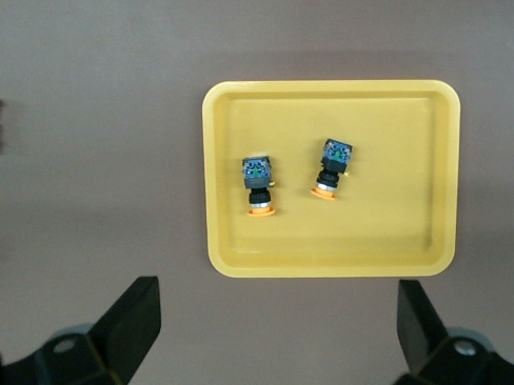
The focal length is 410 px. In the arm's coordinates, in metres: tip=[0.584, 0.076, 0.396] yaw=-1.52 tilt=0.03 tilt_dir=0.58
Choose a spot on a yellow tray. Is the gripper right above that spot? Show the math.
Yellow tray: pixel (388, 226)
Spot straight below the gripper: (304, 159)
Offset right in the picture: about 0.116 m
Offset up in the picture: about -0.098 m
Picture right, in the arm's axes = (cos(yaw), sin(yaw)) = (cos(-1.52), sin(-1.52)) = (0.051, -0.999)
Picture up, in the arm's axes = (-sin(yaw), cos(yaw)) = (0.999, 0.051)
Move = offset right * picture right + offset up * picture up = 0.116 * (0.051, -0.999) + (-0.098) * (0.999, 0.051) = (-0.092, -0.121) m
New position = tip + move = (0.584, 0.076) + (-0.092, -0.121) = (0.492, -0.045) m
Distance to move = sqrt((-0.092)^2 + (-0.121)^2) = 0.152 m
Lined up (within 0.02 m)? 0.152 >= 0.02, so no
